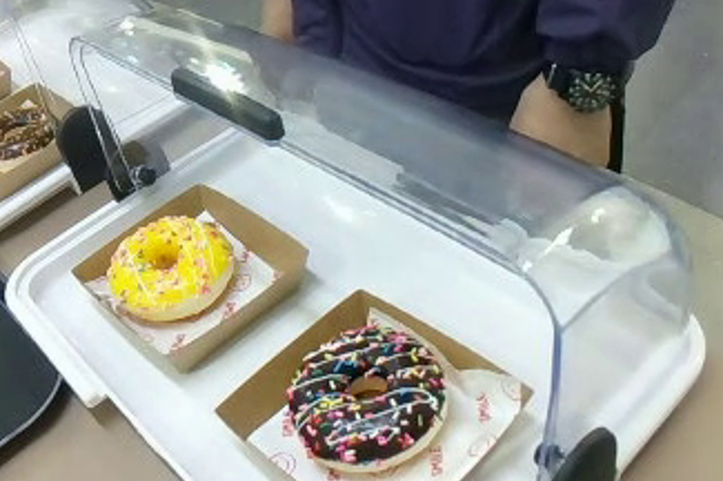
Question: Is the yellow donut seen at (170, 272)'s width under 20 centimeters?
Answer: Yes

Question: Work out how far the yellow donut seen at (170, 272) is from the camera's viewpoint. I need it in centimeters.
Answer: 56.5 centimeters, roughly.

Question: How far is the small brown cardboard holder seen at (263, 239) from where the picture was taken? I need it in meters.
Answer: Depth: 0.586 meters.

